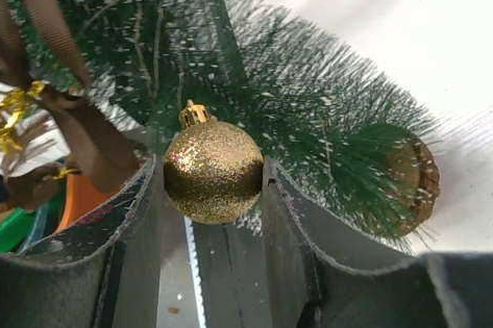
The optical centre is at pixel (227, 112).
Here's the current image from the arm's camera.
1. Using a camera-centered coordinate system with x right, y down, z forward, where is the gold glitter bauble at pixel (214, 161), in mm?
[-4, 17, 142]
